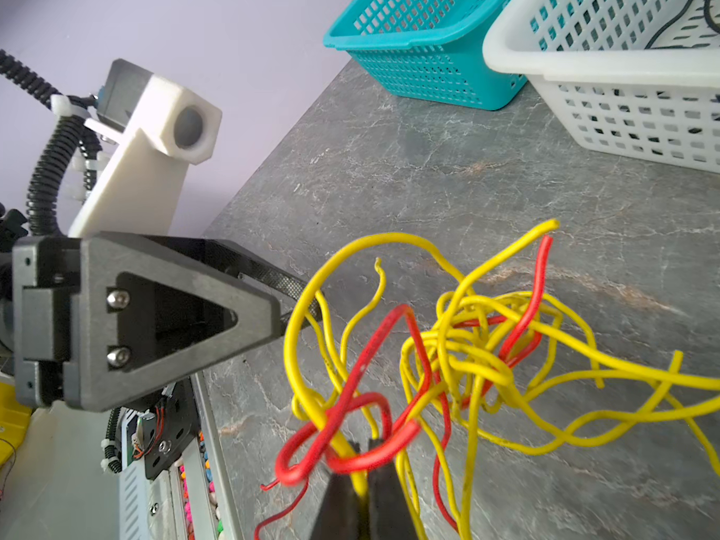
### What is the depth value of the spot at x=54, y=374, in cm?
14.6 cm or so.

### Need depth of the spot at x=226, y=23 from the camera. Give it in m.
Somewhere near 0.564 m.

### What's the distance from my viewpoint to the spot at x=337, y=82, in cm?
It's roughly 61.3 cm from the lens.

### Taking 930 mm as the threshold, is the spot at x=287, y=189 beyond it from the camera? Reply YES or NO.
NO.

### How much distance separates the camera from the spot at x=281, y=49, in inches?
Estimated at 24.4 in.

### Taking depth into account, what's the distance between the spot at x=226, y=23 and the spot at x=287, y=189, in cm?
About 29.2 cm, straight-line.

